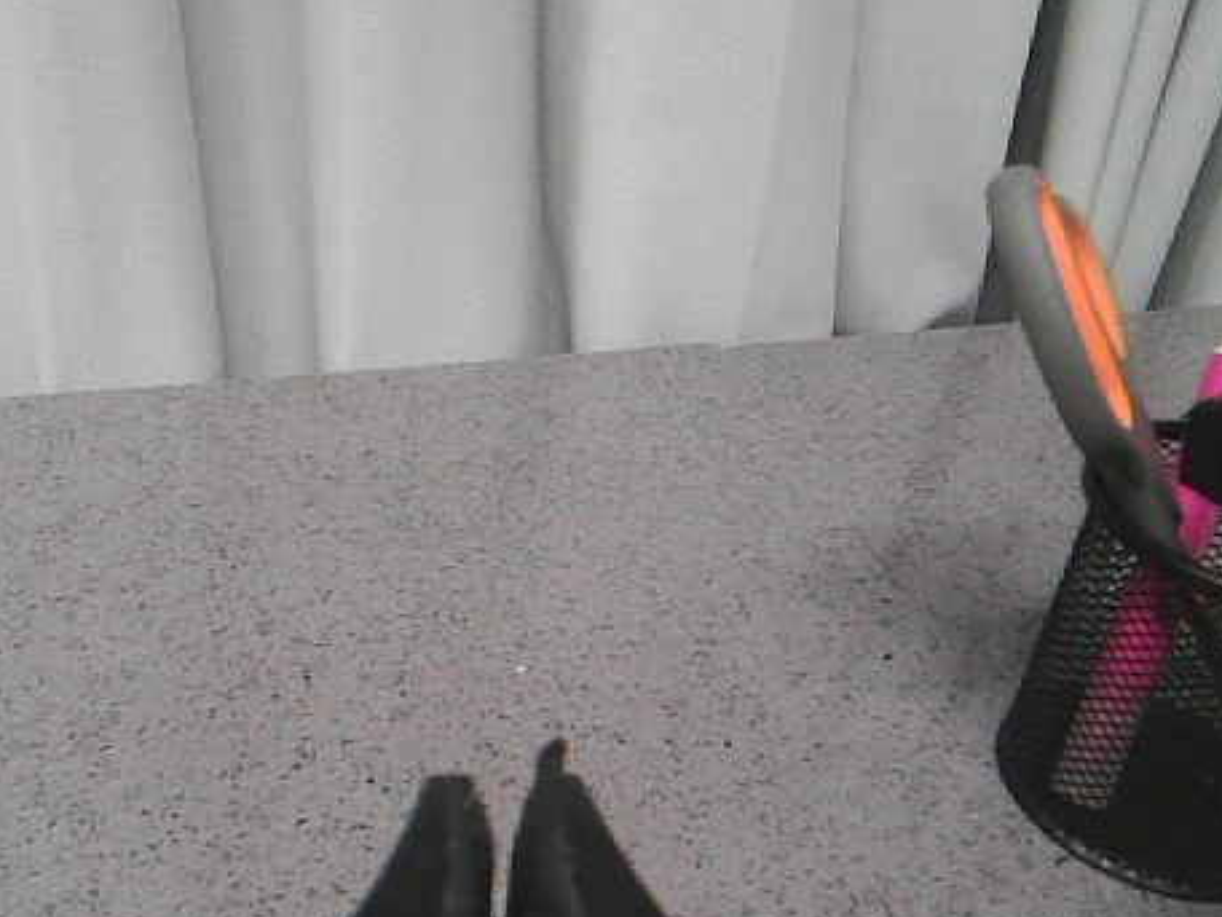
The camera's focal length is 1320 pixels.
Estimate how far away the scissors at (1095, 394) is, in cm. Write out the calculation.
Real size ~ 9.3 cm
Edge pixels: (1020, 167), (1144, 538)
Size in the image = sqrt((1144 - 1020)**2 + (538 - 167)**2) = 391 px
Distance from the camera = focal length * real size / size in the image = 1320 * 9.3 / 391 = 31.4 cm
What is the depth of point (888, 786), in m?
0.374
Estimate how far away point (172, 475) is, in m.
0.481
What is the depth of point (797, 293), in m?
0.611
